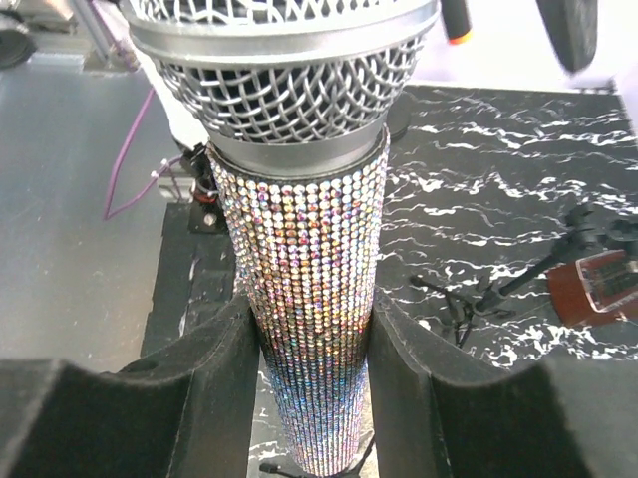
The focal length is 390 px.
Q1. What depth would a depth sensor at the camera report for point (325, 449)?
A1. Around 164 millimetres.

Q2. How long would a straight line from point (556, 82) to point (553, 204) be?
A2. Around 305 millimetres.

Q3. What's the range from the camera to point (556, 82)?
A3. Around 805 millimetres.

